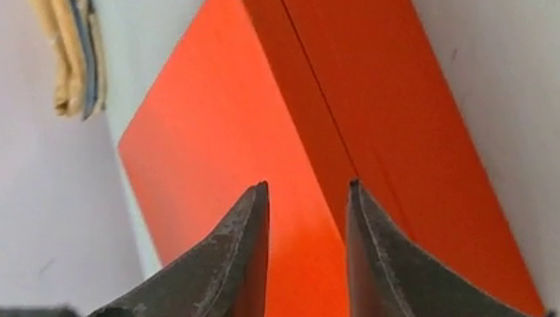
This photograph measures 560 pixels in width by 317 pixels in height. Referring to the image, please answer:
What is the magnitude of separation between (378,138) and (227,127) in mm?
76

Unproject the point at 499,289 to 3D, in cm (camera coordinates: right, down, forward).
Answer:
(9.0, 5.4, 24.2)

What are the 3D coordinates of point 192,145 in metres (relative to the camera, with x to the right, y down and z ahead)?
(-0.047, -0.007, 0.329)

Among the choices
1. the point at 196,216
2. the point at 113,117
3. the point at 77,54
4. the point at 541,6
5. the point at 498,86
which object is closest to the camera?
the point at 541,6

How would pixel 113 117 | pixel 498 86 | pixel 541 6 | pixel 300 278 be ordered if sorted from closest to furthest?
pixel 541 6 < pixel 498 86 < pixel 300 278 < pixel 113 117

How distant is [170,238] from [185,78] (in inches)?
7.33

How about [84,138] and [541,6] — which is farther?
[84,138]

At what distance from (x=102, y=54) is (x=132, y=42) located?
12.3 cm

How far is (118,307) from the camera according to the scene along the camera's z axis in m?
0.08

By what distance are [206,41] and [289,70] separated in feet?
0.18

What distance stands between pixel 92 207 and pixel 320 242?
0.70 m

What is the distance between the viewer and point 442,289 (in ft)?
0.28

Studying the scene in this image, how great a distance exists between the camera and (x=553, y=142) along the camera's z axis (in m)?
0.22

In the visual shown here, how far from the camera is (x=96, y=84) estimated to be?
0.73 meters

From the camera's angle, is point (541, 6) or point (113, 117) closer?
point (541, 6)

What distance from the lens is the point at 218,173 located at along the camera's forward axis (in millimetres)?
309

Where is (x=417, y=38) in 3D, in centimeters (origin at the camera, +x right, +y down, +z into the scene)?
(5.9, -5.2, 25.2)

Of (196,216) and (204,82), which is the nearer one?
(204,82)

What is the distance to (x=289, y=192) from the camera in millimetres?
244

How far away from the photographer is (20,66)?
0.77 metres

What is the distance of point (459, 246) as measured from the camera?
0.783ft

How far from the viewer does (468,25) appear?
0.23 meters

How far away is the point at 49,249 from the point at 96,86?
270 mm
